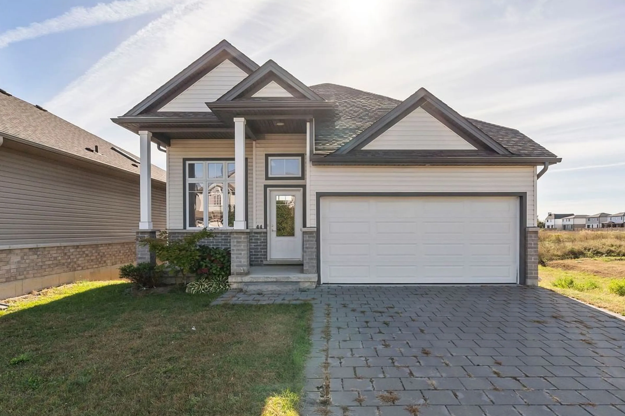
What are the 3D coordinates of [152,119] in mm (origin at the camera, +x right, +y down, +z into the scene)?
(-4201, -2321, 9364)

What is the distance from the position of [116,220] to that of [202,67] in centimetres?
673

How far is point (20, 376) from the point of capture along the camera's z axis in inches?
147

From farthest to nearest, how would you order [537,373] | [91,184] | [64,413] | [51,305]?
[91,184] > [51,305] > [537,373] > [64,413]

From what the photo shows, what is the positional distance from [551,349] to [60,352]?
6393mm

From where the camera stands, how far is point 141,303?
720 cm

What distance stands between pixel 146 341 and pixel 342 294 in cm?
416

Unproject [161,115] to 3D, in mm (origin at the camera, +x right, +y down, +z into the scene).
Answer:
(-4165, -2528, 9807)

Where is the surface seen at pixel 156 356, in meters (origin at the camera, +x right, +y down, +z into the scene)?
(-1.93, 1.86, 4.22)

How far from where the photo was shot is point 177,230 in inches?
405

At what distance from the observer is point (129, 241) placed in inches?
534

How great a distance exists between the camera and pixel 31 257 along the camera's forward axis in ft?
29.9

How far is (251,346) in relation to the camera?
4.47m

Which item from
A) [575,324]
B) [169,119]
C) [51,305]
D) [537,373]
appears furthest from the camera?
[169,119]

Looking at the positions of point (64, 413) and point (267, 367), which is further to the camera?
point (267, 367)

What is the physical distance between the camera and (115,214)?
42.4ft

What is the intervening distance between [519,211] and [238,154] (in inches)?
289

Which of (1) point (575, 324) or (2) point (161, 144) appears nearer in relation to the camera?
(1) point (575, 324)

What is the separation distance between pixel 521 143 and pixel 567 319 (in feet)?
17.9

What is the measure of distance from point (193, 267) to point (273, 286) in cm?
219

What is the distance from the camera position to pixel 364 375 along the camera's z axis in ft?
11.6

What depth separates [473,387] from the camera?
10.6 feet
